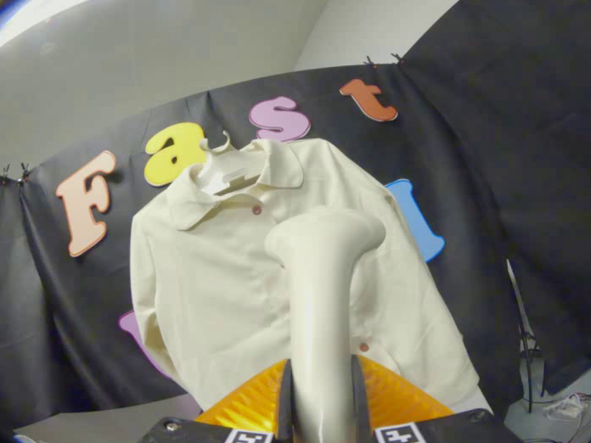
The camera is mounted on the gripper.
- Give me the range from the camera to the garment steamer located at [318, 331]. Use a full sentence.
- The garment steamer located at [318, 331] lies at roughly 12.7 centimeters from the camera.
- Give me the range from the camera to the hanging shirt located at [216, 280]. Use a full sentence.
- The hanging shirt located at [216, 280] lies at roughly 36.5 centimeters from the camera.
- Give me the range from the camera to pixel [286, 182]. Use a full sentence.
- Pixel [286, 182] lies at roughly 44.1 centimeters from the camera.
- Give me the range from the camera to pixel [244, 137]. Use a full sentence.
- Pixel [244, 137] lies at roughly 87.8 centimeters from the camera.
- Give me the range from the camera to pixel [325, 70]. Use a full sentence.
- Pixel [325, 70] lies at roughly 108.3 centimeters from the camera.
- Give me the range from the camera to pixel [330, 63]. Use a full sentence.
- Pixel [330, 63] lies at roughly 192.3 centimeters from the camera.
